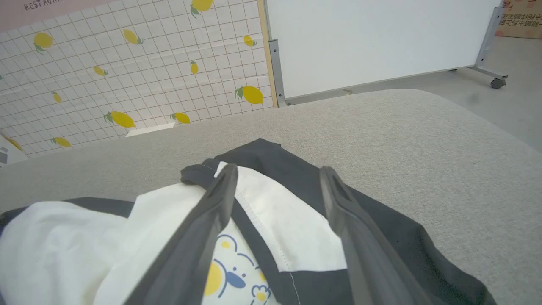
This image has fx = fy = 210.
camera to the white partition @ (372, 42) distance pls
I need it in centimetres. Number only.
99.4
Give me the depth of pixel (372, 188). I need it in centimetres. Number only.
23.1
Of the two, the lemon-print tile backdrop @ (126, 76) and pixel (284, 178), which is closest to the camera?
pixel (284, 178)
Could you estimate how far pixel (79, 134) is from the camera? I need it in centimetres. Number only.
92.0
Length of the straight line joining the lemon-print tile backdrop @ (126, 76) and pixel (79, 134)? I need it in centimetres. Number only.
39.6
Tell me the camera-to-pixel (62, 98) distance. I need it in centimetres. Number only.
81.7
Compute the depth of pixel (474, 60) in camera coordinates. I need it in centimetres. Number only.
110.1
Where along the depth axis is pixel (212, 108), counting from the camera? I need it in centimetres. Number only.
92.2
